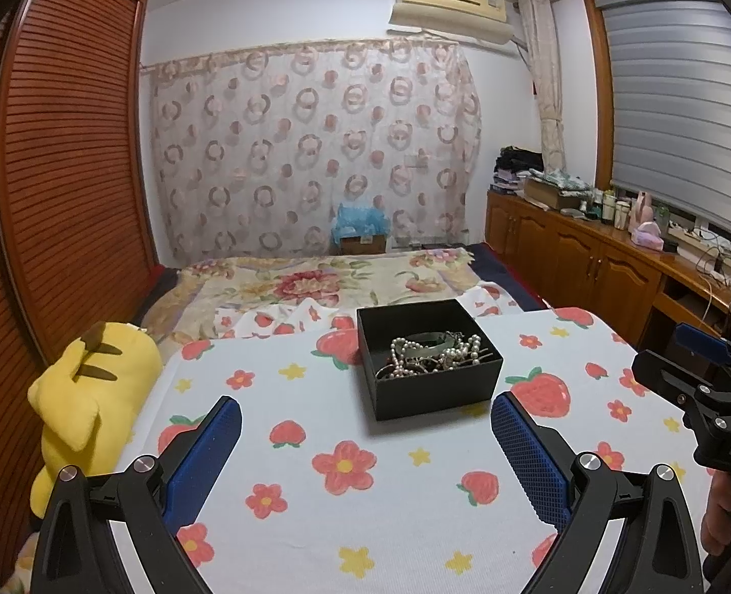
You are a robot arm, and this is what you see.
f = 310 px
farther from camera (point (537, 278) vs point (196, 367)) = Point (537, 278).
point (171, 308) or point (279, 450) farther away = Point (171, 308).
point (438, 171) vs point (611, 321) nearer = Point (611, 321).
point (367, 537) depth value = 18 cm.
